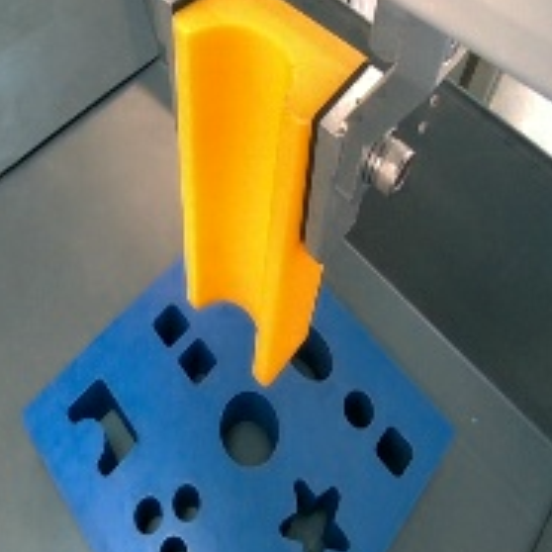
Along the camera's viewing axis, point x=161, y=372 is 34.4 cm out.
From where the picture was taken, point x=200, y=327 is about 36.2 cm away.
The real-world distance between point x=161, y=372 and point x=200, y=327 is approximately 4.0 cm.
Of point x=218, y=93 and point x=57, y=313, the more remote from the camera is point x=57, y=313.
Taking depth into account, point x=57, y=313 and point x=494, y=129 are 37.1 cm apart.
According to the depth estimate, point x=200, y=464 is 31.9 cm from the camera.
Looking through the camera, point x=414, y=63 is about 9.6 cm away.
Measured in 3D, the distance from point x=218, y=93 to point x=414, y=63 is 5.8 cm.
